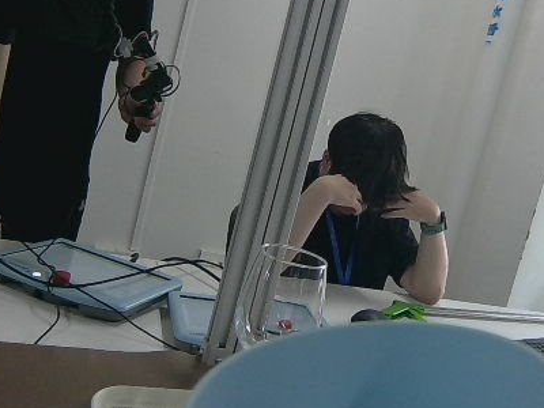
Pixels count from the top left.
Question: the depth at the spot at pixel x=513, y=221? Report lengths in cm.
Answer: about 248.7 centimeters

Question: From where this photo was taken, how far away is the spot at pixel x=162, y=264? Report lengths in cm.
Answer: about 139.2 centimeters

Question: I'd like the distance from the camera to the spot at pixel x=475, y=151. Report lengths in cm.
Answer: about 268.0 centimeters

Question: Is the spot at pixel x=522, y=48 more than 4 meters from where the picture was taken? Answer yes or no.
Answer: no

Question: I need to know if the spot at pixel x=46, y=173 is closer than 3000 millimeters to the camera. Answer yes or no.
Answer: yes

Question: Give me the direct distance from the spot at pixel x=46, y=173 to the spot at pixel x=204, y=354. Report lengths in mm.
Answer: about 1019 millimeters

